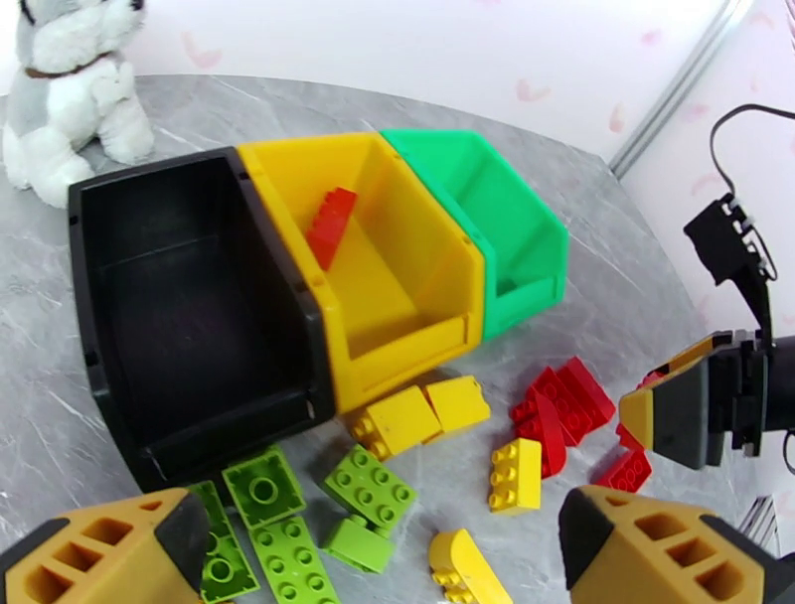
the yellow lego at (515, 479) left/right from fingers: Right 8.3 cm
the black bin at (200, 317) left-right relation to gripper: Left
side shift to align with the yellow brick at (398, 422): Right 0.7 cm
end effector tip to the yellow bin at (398, 296) distance: 24.6 cm
